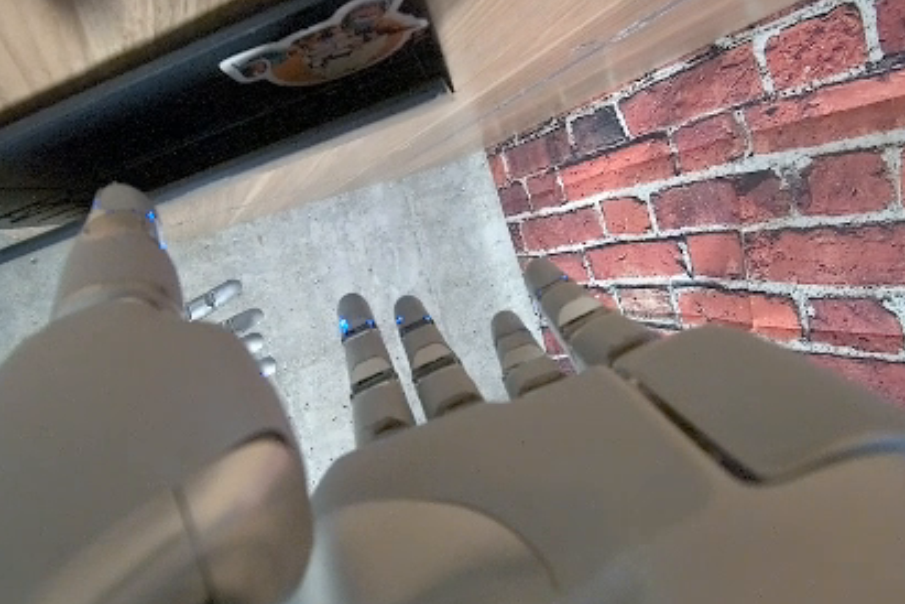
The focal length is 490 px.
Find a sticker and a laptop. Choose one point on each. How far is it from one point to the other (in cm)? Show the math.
Sticker: pixel (326, 38), depth ~ 18.4 cm
Laptop: pixel (146, 117), depth ~ 20.6 cm
Offset in the image plane ~ 8.2 cm
Depth offset = 20.6 - 18.4 = 2.2 cm
Distance = sqrt(offset in the image plane**2 + depth offset**2) = sqrt(8.2**2 + 2.2**2) = 8.5 cm
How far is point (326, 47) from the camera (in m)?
0.192
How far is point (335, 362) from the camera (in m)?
0.982
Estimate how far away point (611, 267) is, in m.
0.847
